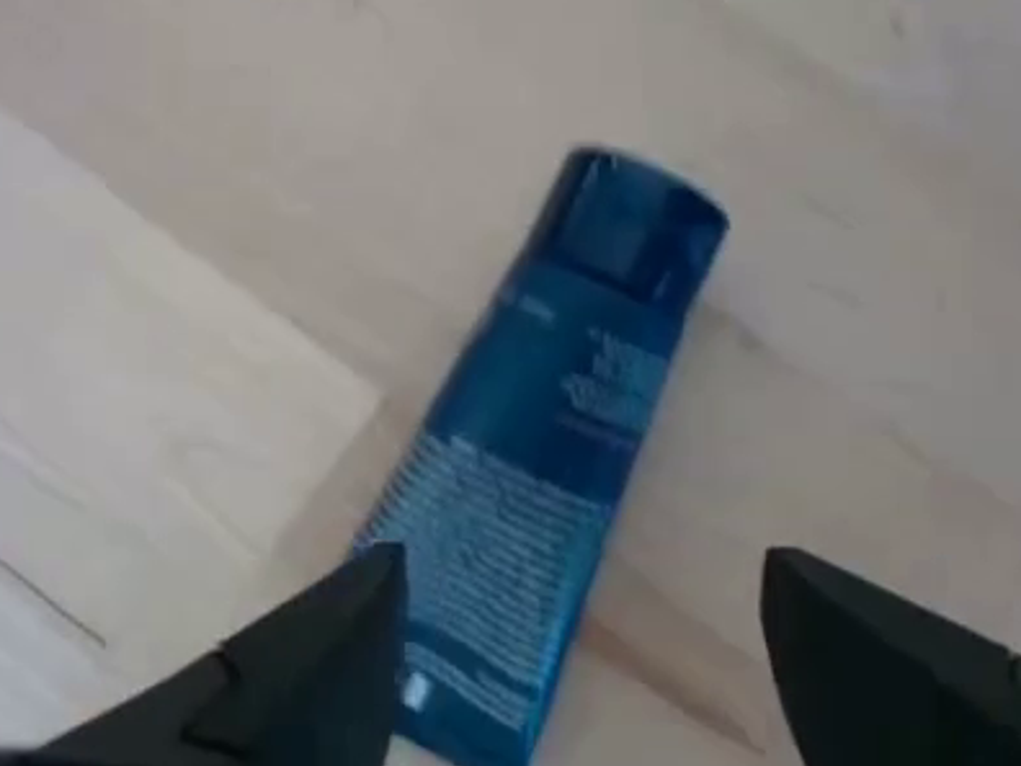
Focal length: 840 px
(1) need width of the dark navy plastic mini tube
Solution: 1.3in
(2) how long is the thing, the dark navy plastic mini tube
Solution: 3.9in
